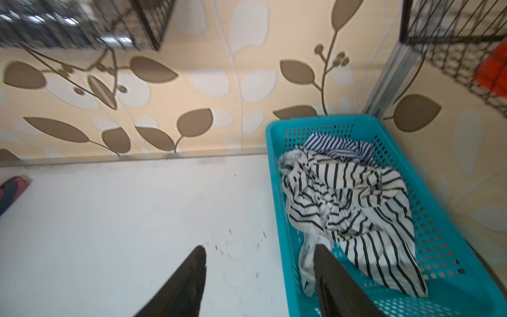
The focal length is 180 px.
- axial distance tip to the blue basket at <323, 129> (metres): 0.349
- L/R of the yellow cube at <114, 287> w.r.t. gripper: no yellow cube in view
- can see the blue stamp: no
